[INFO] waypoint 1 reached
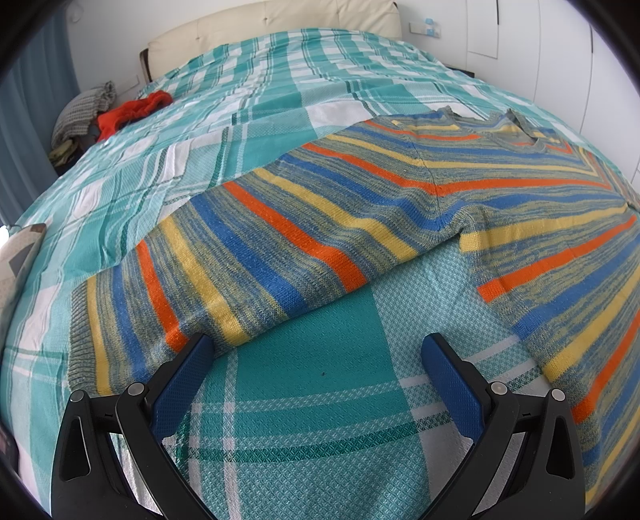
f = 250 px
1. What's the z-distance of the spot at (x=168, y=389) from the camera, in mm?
63 mm
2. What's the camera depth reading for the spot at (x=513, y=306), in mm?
86 mm
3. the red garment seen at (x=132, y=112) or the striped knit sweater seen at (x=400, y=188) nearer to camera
the striped knit sweater
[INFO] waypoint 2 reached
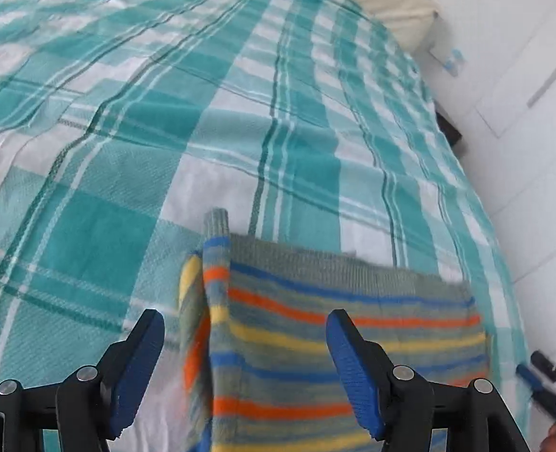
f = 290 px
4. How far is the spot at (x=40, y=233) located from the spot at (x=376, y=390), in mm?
212 mm
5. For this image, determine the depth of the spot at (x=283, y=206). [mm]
280 mm
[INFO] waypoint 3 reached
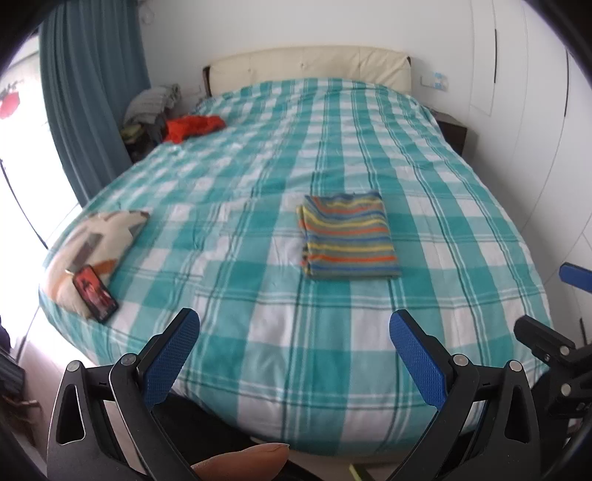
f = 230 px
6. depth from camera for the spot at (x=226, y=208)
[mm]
606 mm
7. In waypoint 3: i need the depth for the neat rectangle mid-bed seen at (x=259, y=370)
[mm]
322 mm
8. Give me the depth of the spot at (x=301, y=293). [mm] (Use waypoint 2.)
231 mm
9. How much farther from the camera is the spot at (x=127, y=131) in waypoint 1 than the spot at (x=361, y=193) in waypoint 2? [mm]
244 mm
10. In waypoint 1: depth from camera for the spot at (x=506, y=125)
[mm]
209 mm
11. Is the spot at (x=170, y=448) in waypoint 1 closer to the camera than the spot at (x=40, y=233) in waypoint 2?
yep
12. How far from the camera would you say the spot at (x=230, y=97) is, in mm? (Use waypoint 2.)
342 mm
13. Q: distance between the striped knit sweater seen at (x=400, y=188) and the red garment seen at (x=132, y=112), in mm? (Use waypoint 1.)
1206 mm
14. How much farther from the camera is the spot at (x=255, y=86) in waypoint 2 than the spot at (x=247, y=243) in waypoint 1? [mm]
280 mm
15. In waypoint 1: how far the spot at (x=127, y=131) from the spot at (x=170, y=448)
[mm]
993 mm
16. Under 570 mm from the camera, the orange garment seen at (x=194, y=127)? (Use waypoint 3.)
nope
